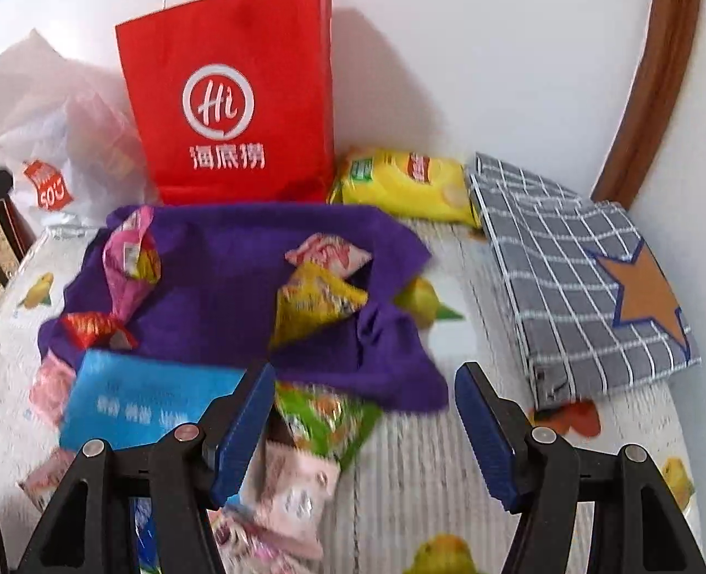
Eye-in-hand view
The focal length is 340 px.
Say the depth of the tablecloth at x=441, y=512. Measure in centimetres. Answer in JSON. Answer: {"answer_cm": 19.5}
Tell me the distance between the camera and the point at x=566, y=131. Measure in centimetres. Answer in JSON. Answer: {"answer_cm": 39.8}
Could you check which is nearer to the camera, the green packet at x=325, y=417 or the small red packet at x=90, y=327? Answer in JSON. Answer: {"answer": "green packet"}
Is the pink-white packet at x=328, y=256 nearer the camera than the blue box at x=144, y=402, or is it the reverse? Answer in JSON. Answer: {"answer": "blue box"}
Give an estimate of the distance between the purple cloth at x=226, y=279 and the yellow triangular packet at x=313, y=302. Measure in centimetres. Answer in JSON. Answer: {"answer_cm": 12.6}
